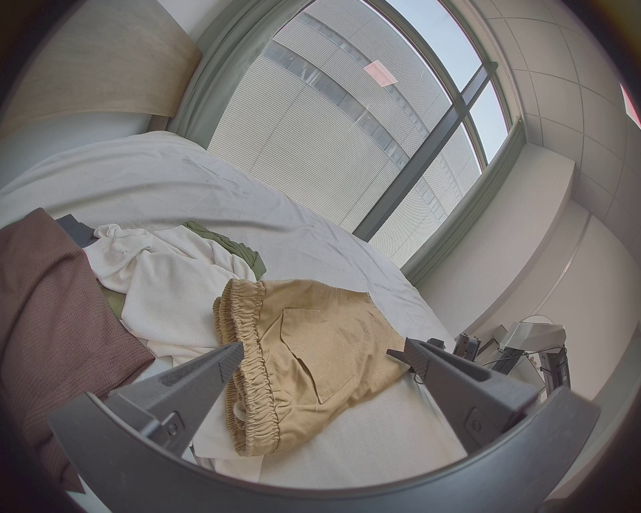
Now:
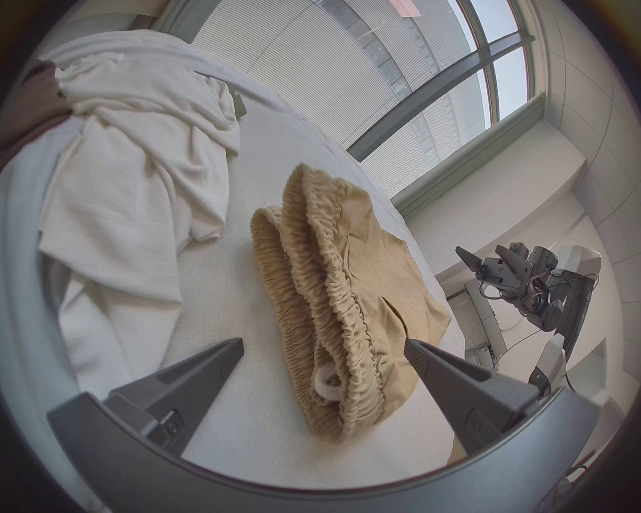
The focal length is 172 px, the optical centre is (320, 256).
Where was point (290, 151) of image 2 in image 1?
hidden
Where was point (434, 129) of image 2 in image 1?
[435, 189]
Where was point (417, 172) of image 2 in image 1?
[427, 232]
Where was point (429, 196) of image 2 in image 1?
[443, 252]
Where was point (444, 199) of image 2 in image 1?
[458, 250]
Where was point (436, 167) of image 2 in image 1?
[444, 223]
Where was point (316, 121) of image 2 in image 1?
[328, 207]
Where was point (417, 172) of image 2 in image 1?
[428, 232]
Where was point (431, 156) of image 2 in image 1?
[437, 214]
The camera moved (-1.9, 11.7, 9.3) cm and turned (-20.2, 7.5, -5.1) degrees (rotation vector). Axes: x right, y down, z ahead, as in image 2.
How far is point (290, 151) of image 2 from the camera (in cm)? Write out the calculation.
Match in image 1: hidden, so can't triangulate
Estimated depth ≈ 27.8 cm
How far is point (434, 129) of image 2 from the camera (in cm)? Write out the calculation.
Match in image 1: (435, 189)
Lens distortion: too large to triangulate
Estimated depth ≈ 112.5 cm
